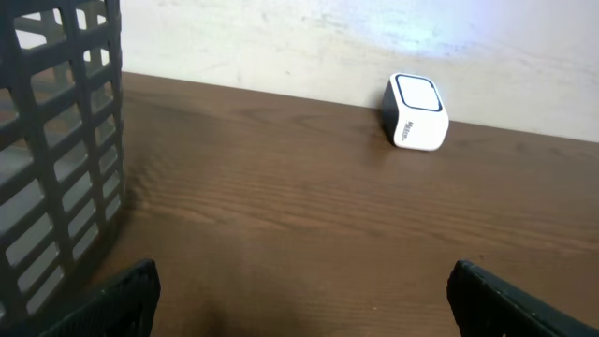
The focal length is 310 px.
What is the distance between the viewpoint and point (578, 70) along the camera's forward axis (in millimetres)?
596

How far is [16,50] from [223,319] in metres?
0.20

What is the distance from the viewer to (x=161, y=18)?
515 millimetres

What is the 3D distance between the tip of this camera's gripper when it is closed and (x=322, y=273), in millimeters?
196

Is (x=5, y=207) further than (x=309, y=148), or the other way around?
(x=309, y=148)

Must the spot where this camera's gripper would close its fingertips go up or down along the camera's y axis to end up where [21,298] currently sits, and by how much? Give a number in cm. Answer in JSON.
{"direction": "down", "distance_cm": 3.2}

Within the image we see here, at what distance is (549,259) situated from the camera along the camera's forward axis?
13.71 inches

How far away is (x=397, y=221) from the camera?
356 mm

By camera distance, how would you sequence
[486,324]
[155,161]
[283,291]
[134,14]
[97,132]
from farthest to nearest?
1. [134,14]
2. [155,161]
3. [283,291]
4. [97,132]
5. [486,324]

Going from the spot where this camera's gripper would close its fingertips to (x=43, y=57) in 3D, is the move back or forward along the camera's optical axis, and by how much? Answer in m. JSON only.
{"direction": "forward", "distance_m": 0.036}

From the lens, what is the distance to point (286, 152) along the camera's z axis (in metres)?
0.43

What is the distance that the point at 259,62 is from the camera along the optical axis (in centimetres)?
56.3

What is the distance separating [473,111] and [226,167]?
537 millimetres

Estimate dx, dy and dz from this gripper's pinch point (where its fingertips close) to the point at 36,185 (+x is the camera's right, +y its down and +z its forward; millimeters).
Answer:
(-135, -25, 59)

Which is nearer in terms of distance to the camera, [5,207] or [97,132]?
[5,207]

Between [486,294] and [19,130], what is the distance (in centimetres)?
18.1

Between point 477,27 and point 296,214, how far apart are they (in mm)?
490

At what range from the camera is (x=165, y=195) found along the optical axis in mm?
326

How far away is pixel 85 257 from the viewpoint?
0.720 ft

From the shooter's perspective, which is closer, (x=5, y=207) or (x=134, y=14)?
(x=5, y=207)

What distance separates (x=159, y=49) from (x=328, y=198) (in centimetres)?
42.1

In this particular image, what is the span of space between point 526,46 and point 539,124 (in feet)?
0.64

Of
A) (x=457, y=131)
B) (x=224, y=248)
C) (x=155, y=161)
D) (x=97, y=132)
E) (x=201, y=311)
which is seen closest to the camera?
(x=97, y=132)

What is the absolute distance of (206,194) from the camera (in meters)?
0.34

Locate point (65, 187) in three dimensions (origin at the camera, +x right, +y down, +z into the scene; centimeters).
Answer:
(-13.2, 1.0, 16.9)

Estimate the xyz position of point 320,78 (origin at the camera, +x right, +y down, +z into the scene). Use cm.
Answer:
(3.6, -17.5, 58.4)

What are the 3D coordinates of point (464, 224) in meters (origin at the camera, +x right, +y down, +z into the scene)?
(0.202, 0.068, 0.375)
